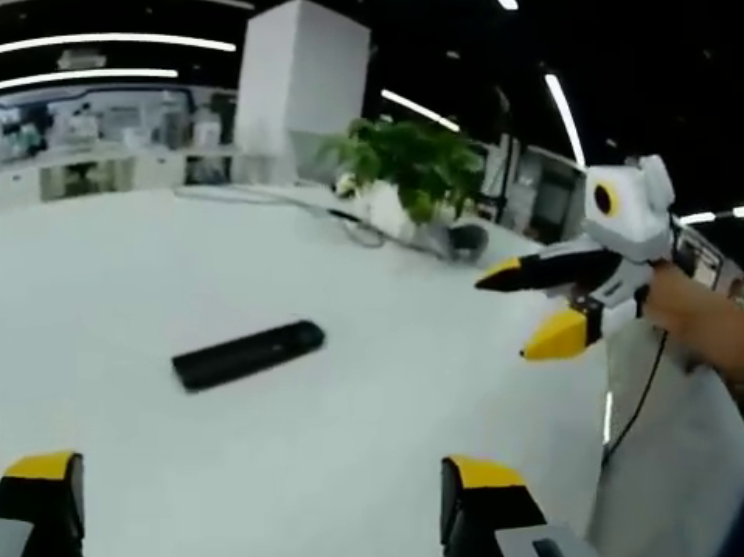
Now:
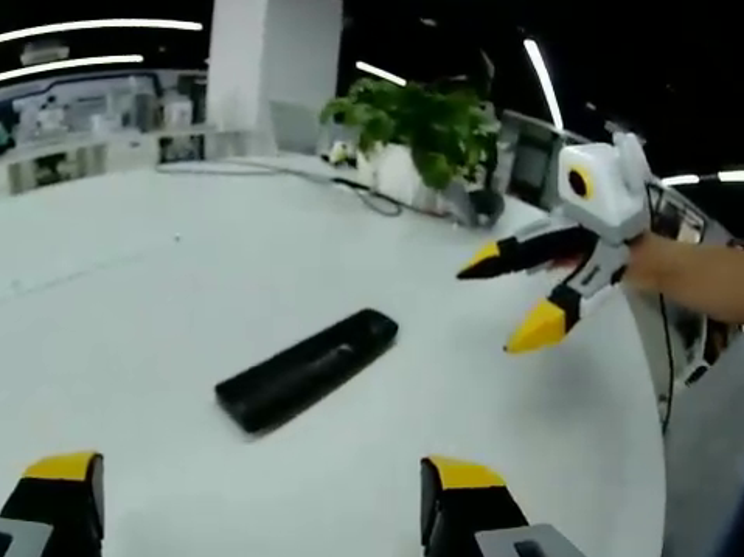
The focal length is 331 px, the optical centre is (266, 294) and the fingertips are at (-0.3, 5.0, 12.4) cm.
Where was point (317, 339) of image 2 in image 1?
[257, 336]
